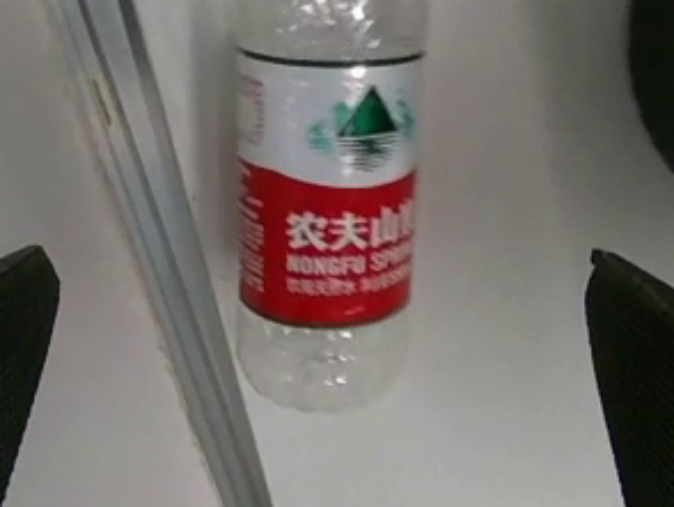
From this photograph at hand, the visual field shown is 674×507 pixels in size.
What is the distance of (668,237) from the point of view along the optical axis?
1.259 ft

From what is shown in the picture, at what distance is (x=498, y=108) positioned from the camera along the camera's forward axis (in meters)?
0.35

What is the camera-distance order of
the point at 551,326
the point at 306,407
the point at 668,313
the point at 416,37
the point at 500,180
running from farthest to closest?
1. the point at 551,326
2. the point at 500,180
3. the point at 306,407
4. the point at 416,37
5. the point at 668,313

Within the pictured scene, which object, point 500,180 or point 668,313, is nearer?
point 668,313

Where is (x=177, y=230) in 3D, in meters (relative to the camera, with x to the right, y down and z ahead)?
(-0.061, -0.010, 0.350)

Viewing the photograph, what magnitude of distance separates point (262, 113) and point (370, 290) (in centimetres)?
6.9

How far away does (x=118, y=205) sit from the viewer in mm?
342

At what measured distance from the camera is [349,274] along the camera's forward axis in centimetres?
29.8

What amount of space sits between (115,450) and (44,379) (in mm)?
44

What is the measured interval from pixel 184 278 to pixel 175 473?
89 millimetres

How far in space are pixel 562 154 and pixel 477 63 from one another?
5.4 centimetres

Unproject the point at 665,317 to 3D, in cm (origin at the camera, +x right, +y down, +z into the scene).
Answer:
(4.1, 0.8, 11.2)

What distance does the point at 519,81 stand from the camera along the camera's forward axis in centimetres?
34.6

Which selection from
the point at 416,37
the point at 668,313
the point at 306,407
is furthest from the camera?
the point at 306,407

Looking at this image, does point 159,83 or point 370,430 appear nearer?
point 159,83

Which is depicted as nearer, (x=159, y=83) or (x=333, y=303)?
(x=333, y=303)

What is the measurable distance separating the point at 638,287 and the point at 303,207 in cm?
17.4

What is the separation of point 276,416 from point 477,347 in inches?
3.58

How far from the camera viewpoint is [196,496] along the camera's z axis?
397 mm

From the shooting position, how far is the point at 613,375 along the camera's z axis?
13.5cm

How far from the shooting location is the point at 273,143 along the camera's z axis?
283 mm

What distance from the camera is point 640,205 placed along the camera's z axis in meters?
0.38

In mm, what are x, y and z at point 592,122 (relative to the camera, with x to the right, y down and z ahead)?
(103, -53, 357)
